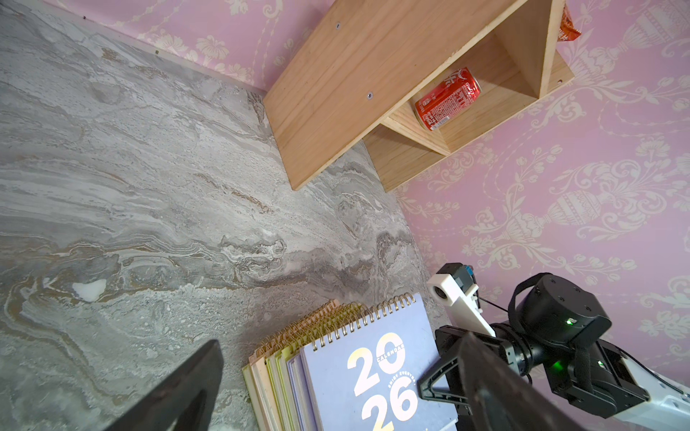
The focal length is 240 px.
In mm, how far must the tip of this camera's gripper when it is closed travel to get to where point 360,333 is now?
175

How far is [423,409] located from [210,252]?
301mm

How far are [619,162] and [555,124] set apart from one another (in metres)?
0.154

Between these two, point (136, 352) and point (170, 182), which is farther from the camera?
point (170, 182)

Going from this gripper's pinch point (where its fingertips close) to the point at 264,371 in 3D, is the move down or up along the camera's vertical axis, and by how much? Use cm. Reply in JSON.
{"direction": "down", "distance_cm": 10.6}

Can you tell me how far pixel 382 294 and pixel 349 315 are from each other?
0.751 ft

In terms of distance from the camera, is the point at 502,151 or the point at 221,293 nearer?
the point at 221,293

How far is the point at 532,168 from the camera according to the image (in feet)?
2.166

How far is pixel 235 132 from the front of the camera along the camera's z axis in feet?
1.369

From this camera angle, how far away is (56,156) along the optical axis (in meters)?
0.234

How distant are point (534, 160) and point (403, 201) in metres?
0.387

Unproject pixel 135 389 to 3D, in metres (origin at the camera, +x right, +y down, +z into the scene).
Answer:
(-0.180, 0.145, 0.210)

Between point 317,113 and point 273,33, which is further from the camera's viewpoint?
point 273,33

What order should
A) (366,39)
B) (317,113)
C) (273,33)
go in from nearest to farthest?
(366,39) < (317,113) < (273,33)

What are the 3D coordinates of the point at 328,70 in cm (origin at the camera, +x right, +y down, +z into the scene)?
(-2.2, -21.5, 39.4)

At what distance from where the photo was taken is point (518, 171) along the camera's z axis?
0.678 meters

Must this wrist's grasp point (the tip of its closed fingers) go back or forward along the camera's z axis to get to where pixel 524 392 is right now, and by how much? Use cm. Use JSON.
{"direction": "back", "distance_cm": 3.0}

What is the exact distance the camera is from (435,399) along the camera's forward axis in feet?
0.861

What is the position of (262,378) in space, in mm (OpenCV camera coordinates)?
(-82, 161, 249)

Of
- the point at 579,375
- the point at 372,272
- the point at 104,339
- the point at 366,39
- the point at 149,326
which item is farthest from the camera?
the point at 372,272

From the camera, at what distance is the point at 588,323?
256 millimetres

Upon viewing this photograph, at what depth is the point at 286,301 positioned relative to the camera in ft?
1.154

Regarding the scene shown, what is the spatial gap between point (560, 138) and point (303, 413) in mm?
801

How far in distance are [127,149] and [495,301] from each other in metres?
0.897

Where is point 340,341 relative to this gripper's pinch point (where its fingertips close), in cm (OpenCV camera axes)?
(-0.2, 7.2, 15.0)

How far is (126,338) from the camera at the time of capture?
0.218 meters

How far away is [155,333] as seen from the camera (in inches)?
9.20
